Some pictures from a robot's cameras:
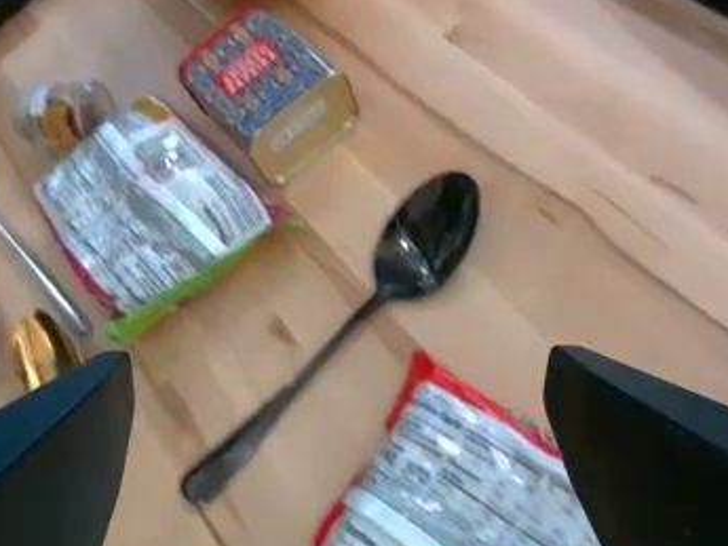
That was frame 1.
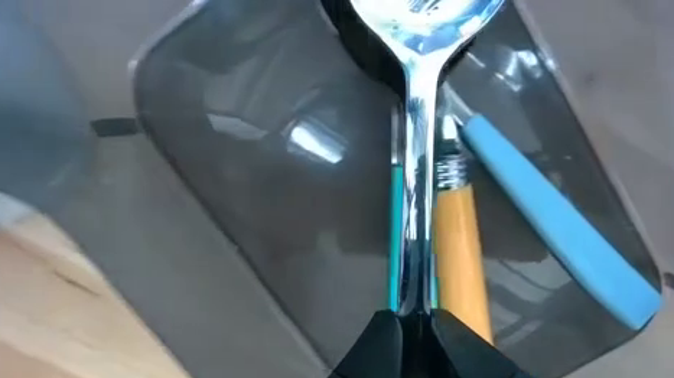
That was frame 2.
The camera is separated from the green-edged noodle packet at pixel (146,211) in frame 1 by 36.7 centimetres.
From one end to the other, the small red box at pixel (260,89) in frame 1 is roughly 9.3 centimetres.
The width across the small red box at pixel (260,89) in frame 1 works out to 6.5 centimetres.
